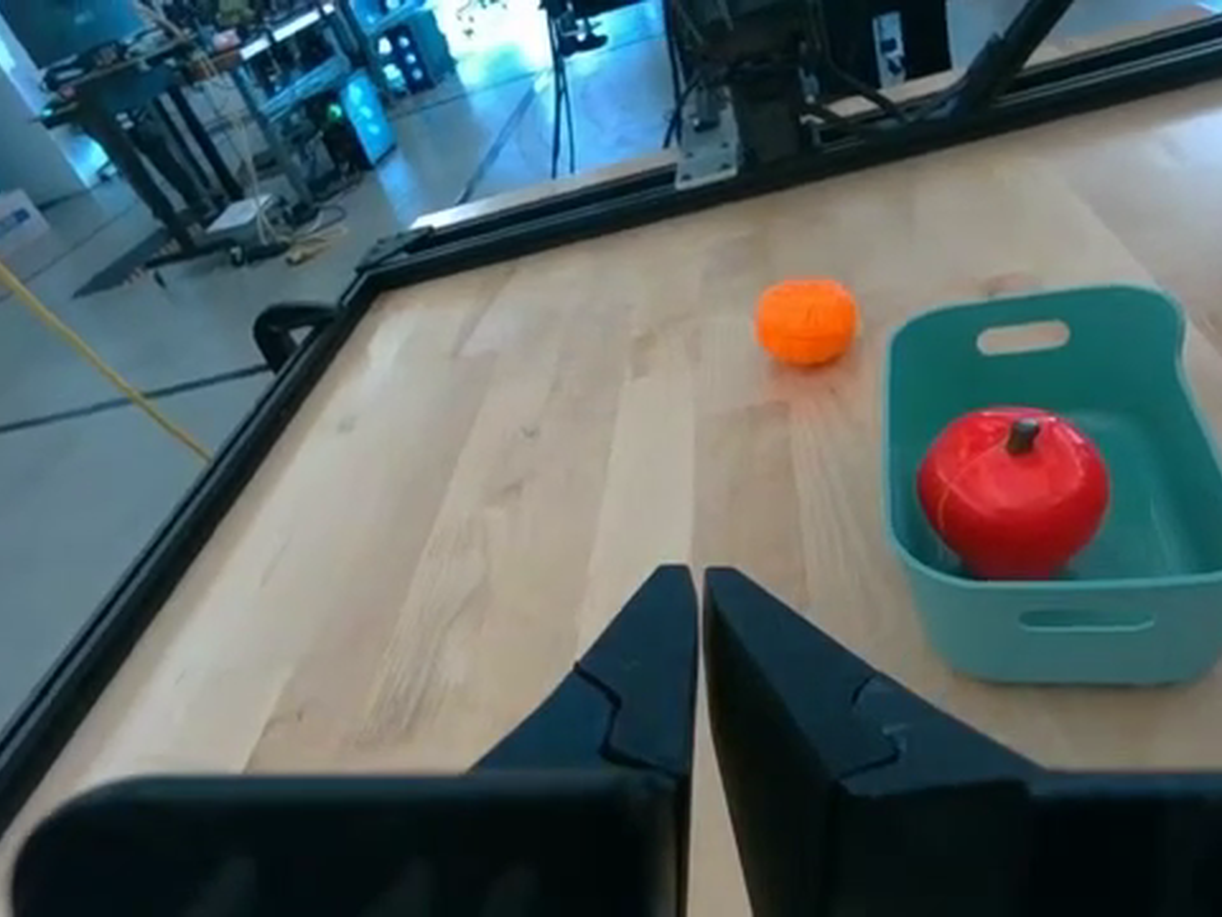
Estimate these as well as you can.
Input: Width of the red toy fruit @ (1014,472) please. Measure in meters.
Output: 0.055 m
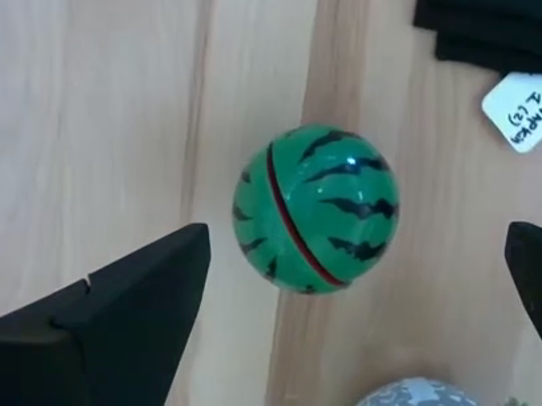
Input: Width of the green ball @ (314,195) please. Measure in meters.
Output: 0.058 m
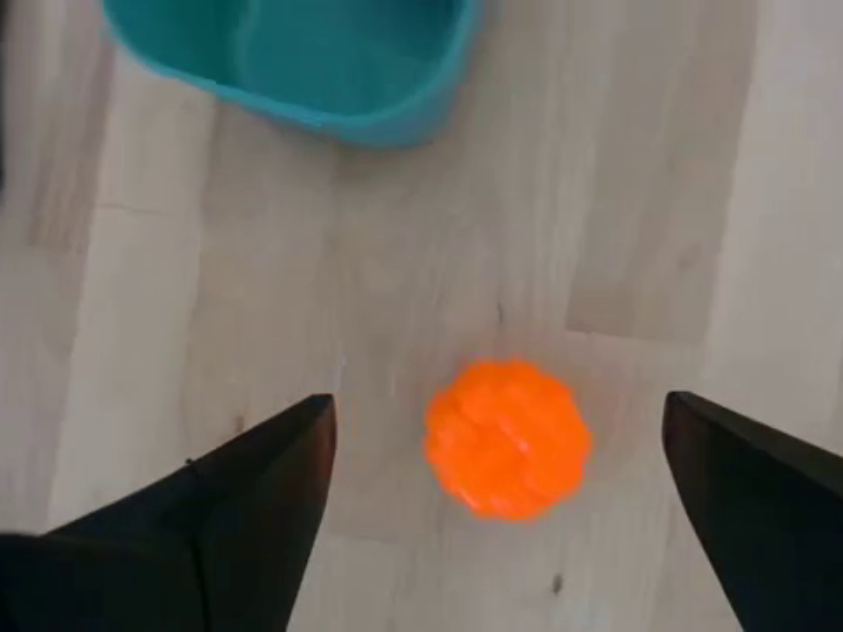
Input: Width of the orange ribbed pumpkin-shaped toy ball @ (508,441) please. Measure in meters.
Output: 0.053 m
